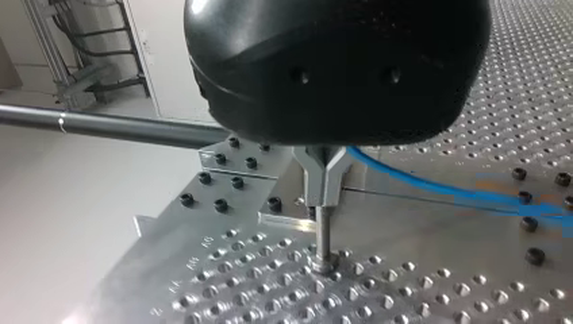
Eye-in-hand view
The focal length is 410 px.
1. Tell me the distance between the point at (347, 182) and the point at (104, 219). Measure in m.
~1.28 m
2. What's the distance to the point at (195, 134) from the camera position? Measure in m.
~0.47 m
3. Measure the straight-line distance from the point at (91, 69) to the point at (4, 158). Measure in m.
~0.58 m
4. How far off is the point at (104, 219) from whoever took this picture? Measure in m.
~1.41 m
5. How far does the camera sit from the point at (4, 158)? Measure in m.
~1.77 m
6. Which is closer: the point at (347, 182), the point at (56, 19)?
the point at (347, 182)
